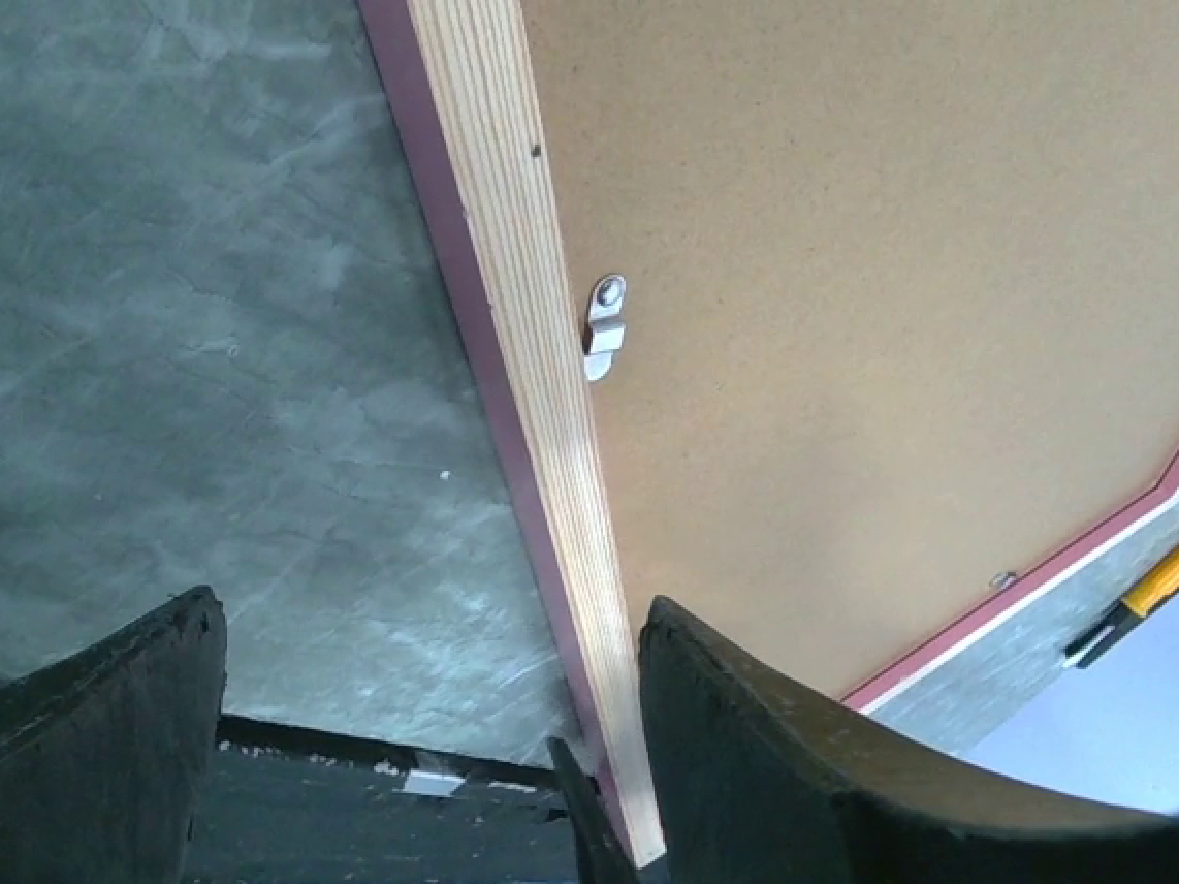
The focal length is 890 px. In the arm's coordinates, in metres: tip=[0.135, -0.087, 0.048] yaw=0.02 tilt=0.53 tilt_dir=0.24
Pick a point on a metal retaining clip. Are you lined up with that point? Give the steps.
Metal retaining clip: pixel (603, 327)
Spot straight below the gripper: (327, 452)
Gap right in the picture: about 0.055 m
Gap up in the picture: about 0.019 m
Picture right, in the arm's axes = (cos(yaw), sin(yaw)) = (cos(0.02), sin(0.02)) = (1.000, 0.020)
Picture up, in the arm's axes = (-sin(yaw), cos(yaw)) = (-0.020, 1.000)
Move = gap right * picture right + gap up * picture up = 0.055 * (1.000, 0.020) + 0.019 * (-0.020, 1.000) = (0.055, 0.020) m
Goal = tip + move = (0.135, -0.087) + (0.055, 0.020) = (0.190, -0.067) m
Distance to move = sqrt(0.055^2 + 0.020^2) = 0.059 m
Lined up (within 0.02 m)? 0.059 >= 0.02, so no
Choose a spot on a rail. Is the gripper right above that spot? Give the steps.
Rail: pixel (515, 269)
Spot straight below the gripper: (327, 452)
Gap right in the picture: about 0.031 m
Gap up in the picture: about 0.040 m
Picture right, in the arm's axes = (cos(yaw), sin(yaw)) = (cos(0.02), sin(0.02)) = (1.000, 0.020)
Picture up, in the arm's axes = (-sin(yaw), cos(yaw)) = (-0.020, 1.000)
Move = gap right * picture right + gap up * picture up = 0.031 * (1.000, 0.020) + 0.040 * (-0.020, 1.000) = (0.030, 0.041) m
Goal = tip + move = (0.135, -0.087) + (0.030, 0.041) = (0.165, -0.046) m
Distance to move = sqrt(0.030^2 + 0.041^2) = 0.051 m
Lined up (within 0.02 m)? 0.051 >= 0.02, so no
